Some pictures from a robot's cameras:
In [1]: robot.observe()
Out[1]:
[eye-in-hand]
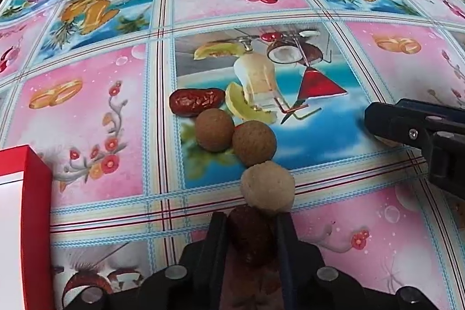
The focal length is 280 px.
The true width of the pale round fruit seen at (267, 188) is 25 mm.
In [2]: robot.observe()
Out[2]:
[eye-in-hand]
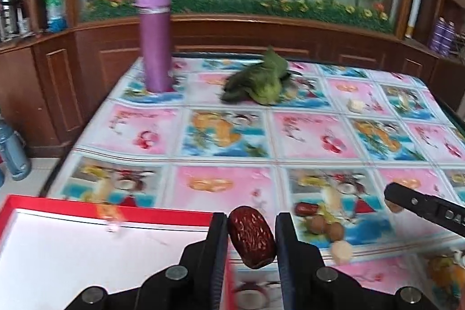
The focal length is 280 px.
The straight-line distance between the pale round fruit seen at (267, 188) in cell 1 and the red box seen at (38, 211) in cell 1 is 122 mm.
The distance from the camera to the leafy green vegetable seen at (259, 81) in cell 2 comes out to 470 mm.
